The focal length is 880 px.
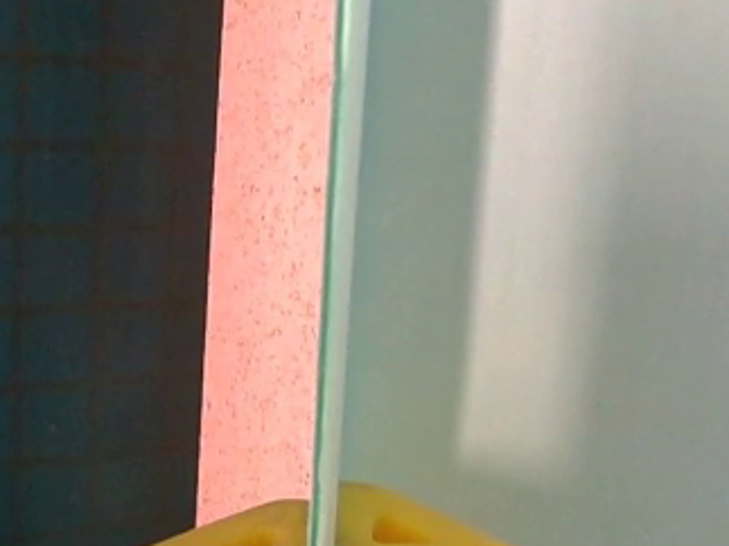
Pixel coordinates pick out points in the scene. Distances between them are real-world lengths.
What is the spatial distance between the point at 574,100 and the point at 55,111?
324 millimetres

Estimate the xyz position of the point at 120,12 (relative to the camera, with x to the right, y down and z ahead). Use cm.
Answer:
(-10.8, -11.5, 37.6)

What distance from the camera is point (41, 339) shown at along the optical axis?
39.7 centimetres

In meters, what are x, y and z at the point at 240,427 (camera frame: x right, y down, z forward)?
(-0.056, 0.068, 0.394)

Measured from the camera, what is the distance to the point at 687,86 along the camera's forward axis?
96 millimetres

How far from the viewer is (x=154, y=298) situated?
0.42m

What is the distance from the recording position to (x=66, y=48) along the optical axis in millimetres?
370

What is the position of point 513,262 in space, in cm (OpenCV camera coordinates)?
(1.7, -0.1, 10.0)

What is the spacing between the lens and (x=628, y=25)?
9.5cm

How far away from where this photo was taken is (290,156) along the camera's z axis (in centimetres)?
33.6

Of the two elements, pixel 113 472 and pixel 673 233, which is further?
pixel 113 472

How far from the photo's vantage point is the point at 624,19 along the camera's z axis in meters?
0.10

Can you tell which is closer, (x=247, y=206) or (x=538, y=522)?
(x=538, y=522)

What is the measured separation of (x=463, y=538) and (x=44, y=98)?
0.34m

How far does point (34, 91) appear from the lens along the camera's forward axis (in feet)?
1.21

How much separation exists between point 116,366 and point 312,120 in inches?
6.82

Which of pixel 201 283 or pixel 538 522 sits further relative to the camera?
pixel 201 283

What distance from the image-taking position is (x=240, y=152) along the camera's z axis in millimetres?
383

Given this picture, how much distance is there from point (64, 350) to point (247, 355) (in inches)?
3.58

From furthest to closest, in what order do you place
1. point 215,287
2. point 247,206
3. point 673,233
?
1. point 215,287
2. point 247,206
3. point 673,233

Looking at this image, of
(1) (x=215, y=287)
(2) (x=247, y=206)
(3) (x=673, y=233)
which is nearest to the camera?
(3) (x=673, y=233)

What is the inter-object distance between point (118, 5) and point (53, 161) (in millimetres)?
75
